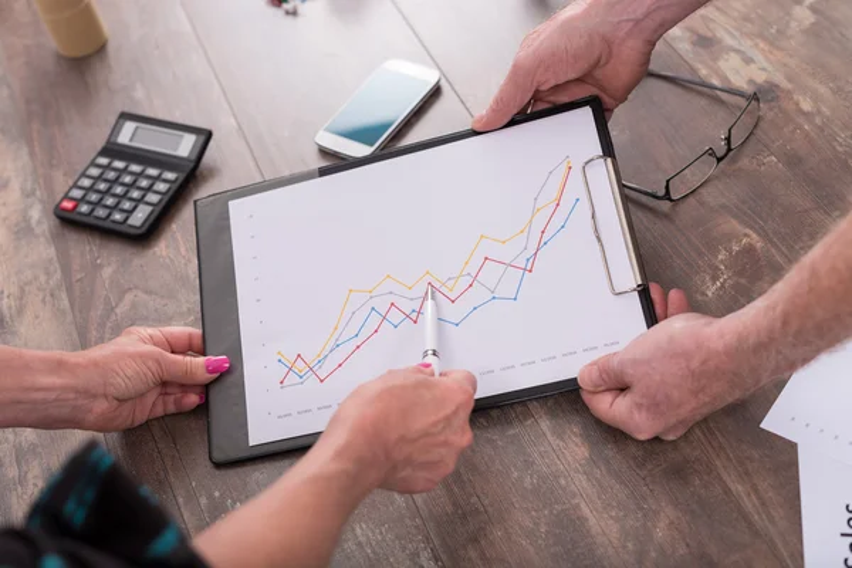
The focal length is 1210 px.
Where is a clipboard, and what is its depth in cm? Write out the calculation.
Location: (229, 306)
Opposite edges: (208, 340), (621, 190)
Span in the image = sqrt((621 - 208)**2 + (340 - 190)**2) = 439 px
Real span ~ 35.0 cm
Distance from the camera = focal length * real span / span in the image = 1210 * 35.0 / 439 = 96.5 cm
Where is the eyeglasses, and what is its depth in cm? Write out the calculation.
Location: (709, 154)
Opposite edges: (665, 199), (744, 91)
Span in the image = sqrt((744 - 665)**2 + (199 - 91)**2) = 134 px
Real span ~ 10.7 cm
Distance from the camera = focal length * real span / span in the image = 1210 * 10.7 / 134 = 96.6 cm
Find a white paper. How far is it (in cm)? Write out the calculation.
Location: (418, 243)
Opposite edges: (242, 323), (616, 220)
Span in the image = sqrt((616 - 242)**2 + (323 - 220)**2) = 388 px
Real span ~ 30.1 cm
Distance from the camera = focal length * real span / span in the image = 1210 * 30.1 / 388 = 93.9 cm
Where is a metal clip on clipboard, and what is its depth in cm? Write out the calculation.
Location: (622, 223)
Opposite edges: (598, 156), (631, 291)
Span in the image = sqrt((631 - 598)**2 + (291 - 156)**2) = 139 px
Real span ~ 10.5 cm
Distance from the camera = focal length * real span / span in the image = 1210 * 10.5 / 139 = 91.4 cm
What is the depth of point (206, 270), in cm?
99.2
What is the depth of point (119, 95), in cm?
115.4
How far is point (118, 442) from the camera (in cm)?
95.2
